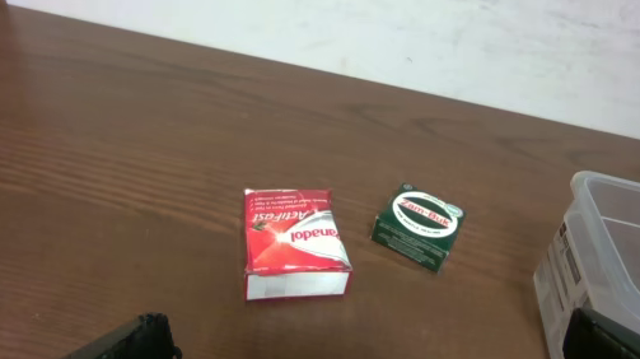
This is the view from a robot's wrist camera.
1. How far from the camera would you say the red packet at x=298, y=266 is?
Roughly 27 cm from the viewpoint.
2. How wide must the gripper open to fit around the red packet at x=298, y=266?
Probably around 6 cm.
